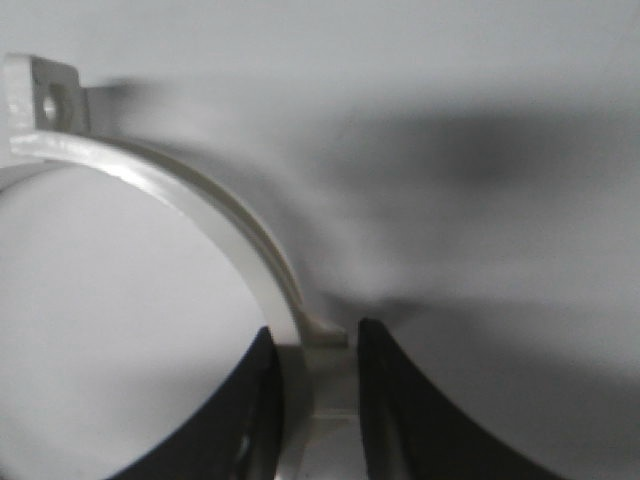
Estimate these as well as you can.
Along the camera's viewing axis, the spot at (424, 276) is 0.13 m out.
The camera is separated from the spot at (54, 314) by 0.14 m.
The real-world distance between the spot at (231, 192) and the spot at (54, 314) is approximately 0.06 m.
